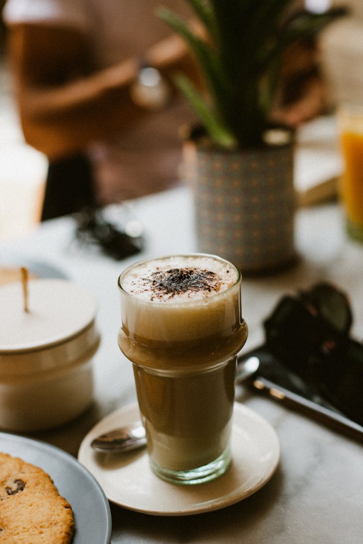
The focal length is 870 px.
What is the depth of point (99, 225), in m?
0.856
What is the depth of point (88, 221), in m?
0.856
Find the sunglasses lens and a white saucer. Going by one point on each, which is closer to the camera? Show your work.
Sunglasses lens: pixel (331, 306), depth ≈ 60.2 cm
White saucer: pixel (174, 497), depth ≈ 49.2 cm
Compare the depths: 49.2 < 60.2
Closer: white saucer
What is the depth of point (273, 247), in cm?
76.9
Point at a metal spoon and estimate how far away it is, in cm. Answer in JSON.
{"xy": [136, 428], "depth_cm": 54.0}
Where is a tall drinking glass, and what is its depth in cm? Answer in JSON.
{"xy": [183, 360], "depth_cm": 47.6}
